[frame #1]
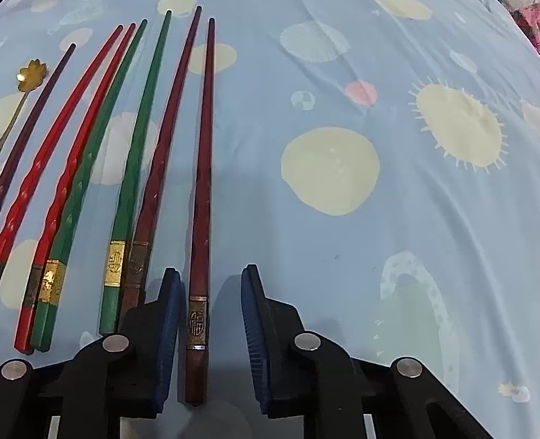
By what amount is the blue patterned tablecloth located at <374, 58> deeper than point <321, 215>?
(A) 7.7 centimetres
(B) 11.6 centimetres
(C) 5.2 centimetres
C

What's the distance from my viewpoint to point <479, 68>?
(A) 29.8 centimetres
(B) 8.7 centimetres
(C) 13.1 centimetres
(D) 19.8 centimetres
D

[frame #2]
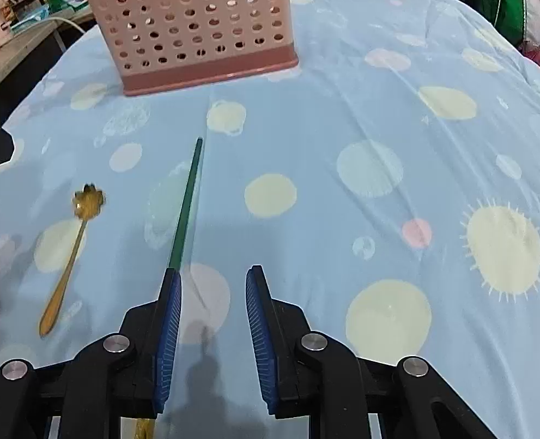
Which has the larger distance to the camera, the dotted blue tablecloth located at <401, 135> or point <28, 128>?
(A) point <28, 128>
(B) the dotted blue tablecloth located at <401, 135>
A

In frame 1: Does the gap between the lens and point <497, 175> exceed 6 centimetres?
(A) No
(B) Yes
B

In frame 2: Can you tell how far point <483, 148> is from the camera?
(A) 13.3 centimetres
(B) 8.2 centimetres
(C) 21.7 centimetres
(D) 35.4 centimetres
C

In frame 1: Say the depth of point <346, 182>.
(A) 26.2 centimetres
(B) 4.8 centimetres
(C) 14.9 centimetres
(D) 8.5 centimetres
C

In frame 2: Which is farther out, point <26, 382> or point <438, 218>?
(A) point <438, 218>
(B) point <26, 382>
A

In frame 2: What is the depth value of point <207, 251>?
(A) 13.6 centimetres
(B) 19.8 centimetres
B

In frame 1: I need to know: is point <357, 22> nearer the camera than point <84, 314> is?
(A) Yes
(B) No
B

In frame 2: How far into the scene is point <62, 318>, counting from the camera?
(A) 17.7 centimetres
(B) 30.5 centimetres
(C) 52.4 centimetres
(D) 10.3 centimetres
A

